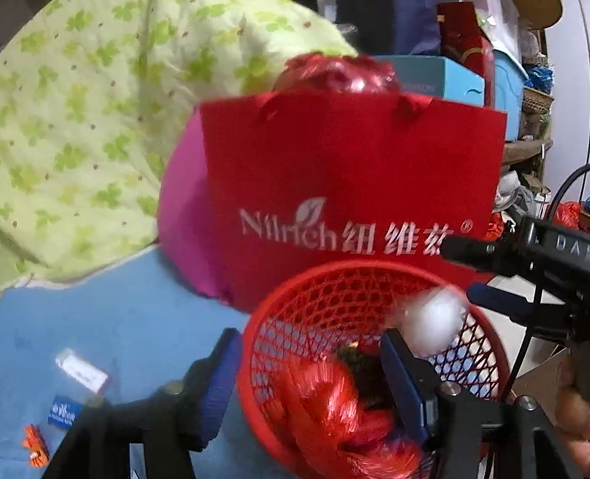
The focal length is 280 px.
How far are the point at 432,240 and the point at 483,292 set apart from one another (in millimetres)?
107

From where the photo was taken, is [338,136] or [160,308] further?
[160,308]

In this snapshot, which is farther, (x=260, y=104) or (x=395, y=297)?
(x=395, y=297)

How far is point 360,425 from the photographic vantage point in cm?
17.7

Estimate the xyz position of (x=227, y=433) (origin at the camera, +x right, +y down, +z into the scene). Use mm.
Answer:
(-83, 225, 263)

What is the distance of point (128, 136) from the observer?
2.649 feet

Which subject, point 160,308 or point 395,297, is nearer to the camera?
point 395,297

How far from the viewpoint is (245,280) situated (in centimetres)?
40.8

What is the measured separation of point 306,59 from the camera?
420 millimetres

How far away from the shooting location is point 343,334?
1.100ft

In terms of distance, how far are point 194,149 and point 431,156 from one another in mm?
438

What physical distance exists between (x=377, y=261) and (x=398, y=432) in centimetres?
18.5

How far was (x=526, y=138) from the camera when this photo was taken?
39.51 inches

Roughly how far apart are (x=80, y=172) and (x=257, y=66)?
0.704 meters

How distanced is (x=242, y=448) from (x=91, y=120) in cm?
104.3

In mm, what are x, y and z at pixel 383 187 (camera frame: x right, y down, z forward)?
(87, -53, 262)

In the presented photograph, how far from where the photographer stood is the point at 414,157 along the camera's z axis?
0.241 metres

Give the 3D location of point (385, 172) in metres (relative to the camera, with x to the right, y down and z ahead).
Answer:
(0.087, -0.065, 0.254)

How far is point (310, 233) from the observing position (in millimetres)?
312

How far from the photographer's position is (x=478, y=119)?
0.208 m

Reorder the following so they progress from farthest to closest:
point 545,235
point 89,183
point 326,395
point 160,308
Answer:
point 89,183, point 160,308, point 326,395, point 545,235

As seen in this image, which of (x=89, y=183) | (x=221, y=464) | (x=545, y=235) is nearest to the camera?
(x=545, y=235)

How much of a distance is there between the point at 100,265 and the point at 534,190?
2073mm
